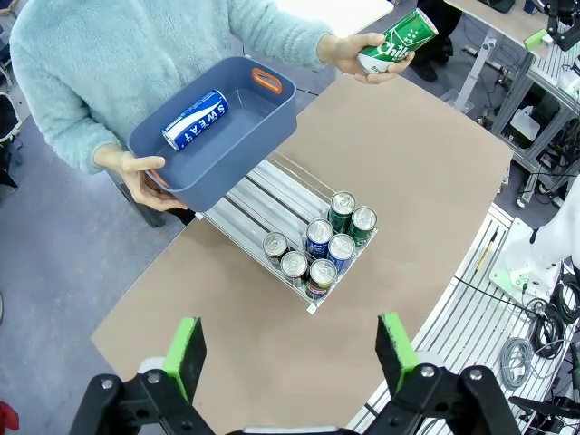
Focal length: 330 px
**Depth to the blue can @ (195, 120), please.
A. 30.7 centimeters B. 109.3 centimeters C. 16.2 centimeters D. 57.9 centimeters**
D.

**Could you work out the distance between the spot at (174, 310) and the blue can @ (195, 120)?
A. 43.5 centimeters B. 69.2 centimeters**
A.

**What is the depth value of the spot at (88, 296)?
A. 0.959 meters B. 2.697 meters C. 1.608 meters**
C.

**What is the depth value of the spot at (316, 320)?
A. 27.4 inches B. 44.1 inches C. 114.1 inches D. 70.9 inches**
A.

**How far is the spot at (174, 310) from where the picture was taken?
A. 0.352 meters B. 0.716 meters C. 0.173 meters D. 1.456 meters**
B.

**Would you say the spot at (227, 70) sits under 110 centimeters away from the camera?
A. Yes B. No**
A.

